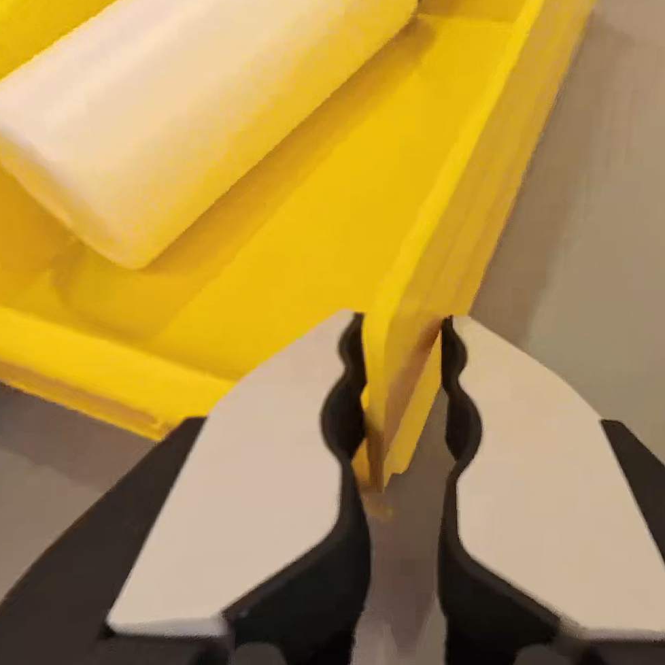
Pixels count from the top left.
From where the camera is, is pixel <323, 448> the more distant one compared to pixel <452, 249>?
No
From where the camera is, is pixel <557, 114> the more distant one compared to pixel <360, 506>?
Yes
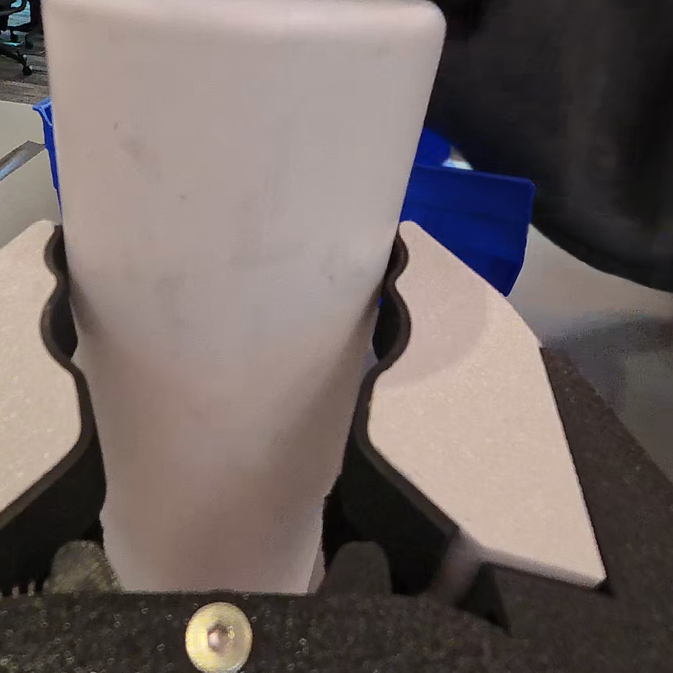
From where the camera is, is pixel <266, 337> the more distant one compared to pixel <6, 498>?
Yes
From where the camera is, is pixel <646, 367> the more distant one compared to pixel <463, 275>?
Yes
